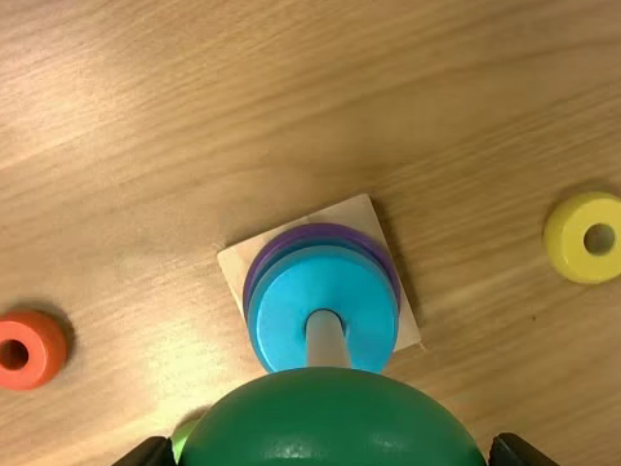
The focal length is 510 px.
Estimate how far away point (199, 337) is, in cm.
28.6
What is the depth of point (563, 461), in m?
0.306
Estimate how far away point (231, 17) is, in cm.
25.8
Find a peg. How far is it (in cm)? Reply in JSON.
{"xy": [325, 340], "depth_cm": 17.0}
